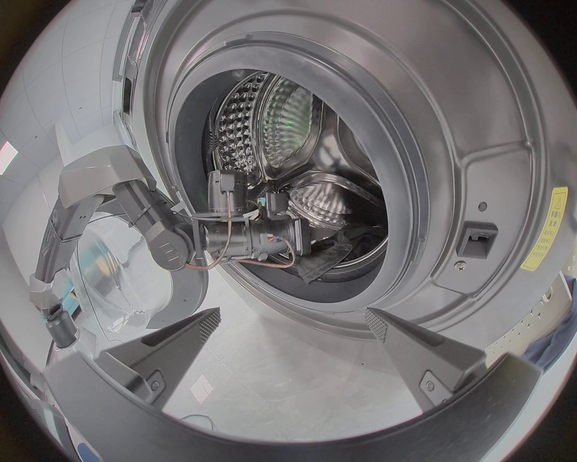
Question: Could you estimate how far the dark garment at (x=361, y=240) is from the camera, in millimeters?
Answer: 305

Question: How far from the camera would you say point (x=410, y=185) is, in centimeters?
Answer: 6.1

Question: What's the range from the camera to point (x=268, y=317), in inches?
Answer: 18.2

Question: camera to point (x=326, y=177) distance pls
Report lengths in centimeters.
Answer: 39.1

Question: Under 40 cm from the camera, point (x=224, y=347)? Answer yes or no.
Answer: No

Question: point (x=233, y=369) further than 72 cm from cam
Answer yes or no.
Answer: No

